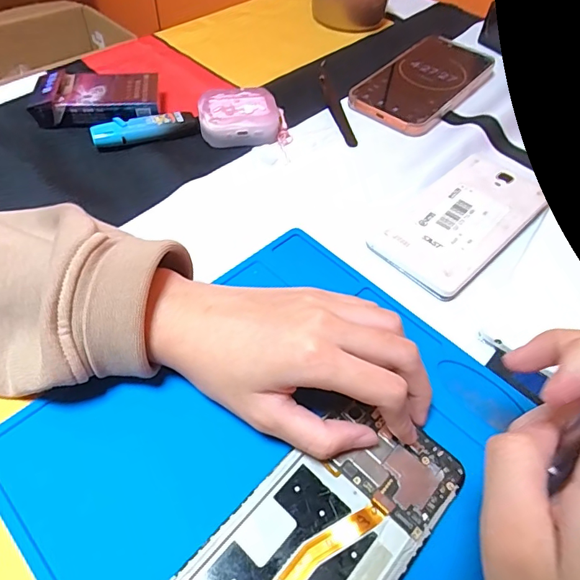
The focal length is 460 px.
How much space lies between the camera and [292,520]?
0.208 m

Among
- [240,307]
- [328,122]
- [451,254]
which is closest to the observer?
[240,307]

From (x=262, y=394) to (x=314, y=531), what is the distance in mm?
65

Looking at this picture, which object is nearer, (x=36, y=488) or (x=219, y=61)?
(x=36, y=488)

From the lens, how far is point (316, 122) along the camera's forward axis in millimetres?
410

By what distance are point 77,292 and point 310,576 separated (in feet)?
0.543

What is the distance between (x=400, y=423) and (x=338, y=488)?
0.043 m

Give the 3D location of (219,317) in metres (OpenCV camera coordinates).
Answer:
(-0.035, 0.013, 0.227)

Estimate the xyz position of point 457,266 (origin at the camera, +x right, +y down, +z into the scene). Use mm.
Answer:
(110, -16, 299)

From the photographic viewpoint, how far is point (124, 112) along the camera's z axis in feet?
1.263

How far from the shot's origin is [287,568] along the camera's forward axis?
196 millimetres

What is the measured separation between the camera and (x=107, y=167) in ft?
1.194

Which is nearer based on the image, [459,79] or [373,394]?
[373,394]

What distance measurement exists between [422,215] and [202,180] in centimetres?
16.8

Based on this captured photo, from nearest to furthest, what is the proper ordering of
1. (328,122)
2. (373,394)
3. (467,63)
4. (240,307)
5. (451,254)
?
(373,394)
(240,307)
(451,254)
(328,122)
(467,63)

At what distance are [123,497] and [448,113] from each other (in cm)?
40.5

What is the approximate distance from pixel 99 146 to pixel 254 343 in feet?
0.820

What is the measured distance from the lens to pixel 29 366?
0.238 metres

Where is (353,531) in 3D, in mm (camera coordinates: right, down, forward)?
(28, 109, 206)

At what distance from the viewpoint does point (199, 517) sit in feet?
0.680

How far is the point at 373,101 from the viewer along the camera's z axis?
0.421 metres

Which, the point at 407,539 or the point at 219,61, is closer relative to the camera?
the point at 407,539

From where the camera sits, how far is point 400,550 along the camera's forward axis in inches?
7.96
